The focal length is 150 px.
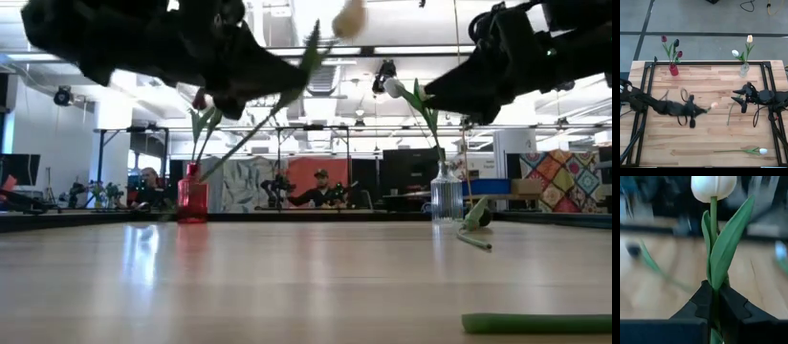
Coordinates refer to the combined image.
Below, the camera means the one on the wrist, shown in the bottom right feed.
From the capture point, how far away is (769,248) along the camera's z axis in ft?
1.721

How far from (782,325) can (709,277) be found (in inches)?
2.49

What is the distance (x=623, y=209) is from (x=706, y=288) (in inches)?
121.58

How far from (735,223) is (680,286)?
266mm

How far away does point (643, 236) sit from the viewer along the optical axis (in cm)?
54.6

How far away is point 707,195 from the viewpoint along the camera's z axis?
97 mm

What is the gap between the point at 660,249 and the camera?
0.476 m

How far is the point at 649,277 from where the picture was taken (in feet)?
1.172

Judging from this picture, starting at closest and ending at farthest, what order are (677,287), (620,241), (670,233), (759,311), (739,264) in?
1. (759,311)
2. (677,287)
3. (739,264)
4. (620,241)
5. (670,233)

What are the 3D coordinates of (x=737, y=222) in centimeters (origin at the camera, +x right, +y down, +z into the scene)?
(2.0, -2.3, 9.2)

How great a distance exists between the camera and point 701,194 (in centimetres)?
9.8

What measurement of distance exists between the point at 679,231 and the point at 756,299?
1.210 ft

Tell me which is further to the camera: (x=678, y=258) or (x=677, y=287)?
(x=678, y=258)

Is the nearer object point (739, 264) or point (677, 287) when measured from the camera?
point (677, 287)

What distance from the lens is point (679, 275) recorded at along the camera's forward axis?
371mm

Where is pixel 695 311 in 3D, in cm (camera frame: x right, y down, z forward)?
(-0.4, 2.2, 6.4)

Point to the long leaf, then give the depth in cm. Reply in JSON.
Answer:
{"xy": [729, 241], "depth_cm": 9.2}

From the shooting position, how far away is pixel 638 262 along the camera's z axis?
0.405 meters
